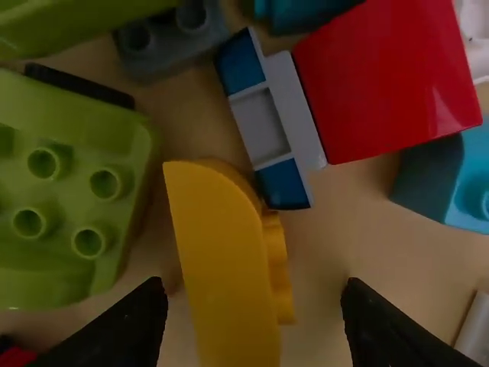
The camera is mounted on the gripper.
The lateral offset of the lime-green studded block at (69, 184) from the gripper fingertips is 5 cm to the left.
The lateral offset of the glossy red block at (386, 76) from the gripper fingertips is 3 cm to the right.
